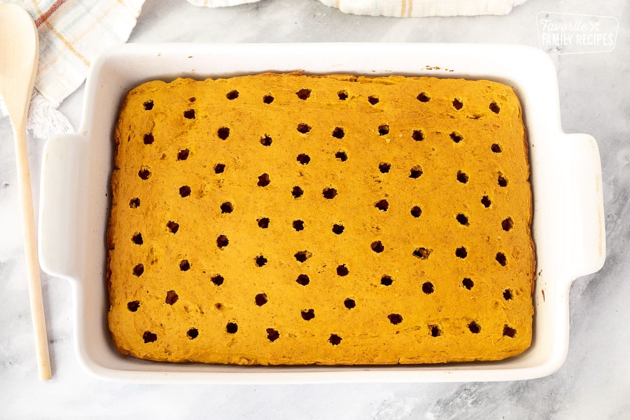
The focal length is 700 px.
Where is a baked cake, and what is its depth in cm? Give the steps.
Location: (322, 221)
Opposite edges: (111, 221), (529, 221)
Size in pixels = 529 - 111 = 418 px
Physical size ≈ 30.2 cm
Depth = focal length · physical size / size in pixels = 700 · 30.2 / 418 = 50.6 cm
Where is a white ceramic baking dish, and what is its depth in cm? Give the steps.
Location: (167, 62)
Opposite edges: (43, 198), (602, 198)
Size in pixels = 602 - 43 = 559 px
Physical size ≈ 40.3 cm
Depth = focal length · physical size / size in pixels = 700 · 40.3 / 559 = 50.5 cm
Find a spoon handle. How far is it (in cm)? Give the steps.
Location: (32, 249)
Opposite edges: (17, 118), (45, 379)
Size in pixels = √((45 - 17)² + (379 - 118)²) = 262 px
Physical size ≈ 20.8 cm
Depth = focal length · physical size / size in pixels = 700 · 20.8 / 262 = 55.6 cm
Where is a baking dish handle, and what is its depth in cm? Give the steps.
Location: (585, 206)
Opposite edges: (583, 134), (588, 274)
Size in pixels = √((588 - 583)² + (274 - 134)²) = 140 px
Physical size ≈ 9.5 cm
Depth = focal length · physical size / size in pixels = 700 · 9.5 / 140 = 47.5 cm
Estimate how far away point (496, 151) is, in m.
0.518
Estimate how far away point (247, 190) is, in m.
0.507
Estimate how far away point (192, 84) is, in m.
0.527
